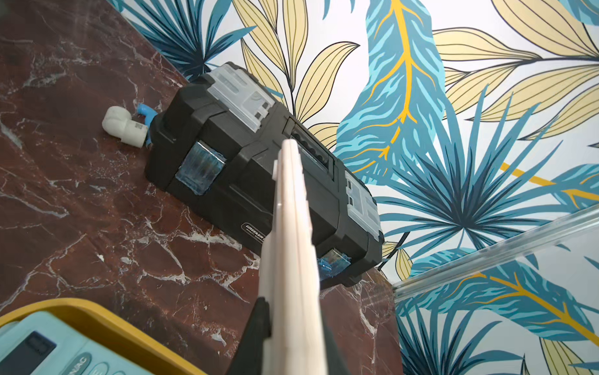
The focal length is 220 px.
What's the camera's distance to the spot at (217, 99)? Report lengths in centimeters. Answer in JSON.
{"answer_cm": 27.9}
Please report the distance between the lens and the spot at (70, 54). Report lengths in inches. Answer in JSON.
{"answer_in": 14.5}
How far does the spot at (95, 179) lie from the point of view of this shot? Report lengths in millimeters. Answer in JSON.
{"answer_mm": 298}
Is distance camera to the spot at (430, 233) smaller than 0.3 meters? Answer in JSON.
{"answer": false}
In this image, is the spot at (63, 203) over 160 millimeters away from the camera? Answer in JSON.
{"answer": true}
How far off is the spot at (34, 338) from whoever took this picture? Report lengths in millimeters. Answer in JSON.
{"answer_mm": 147}
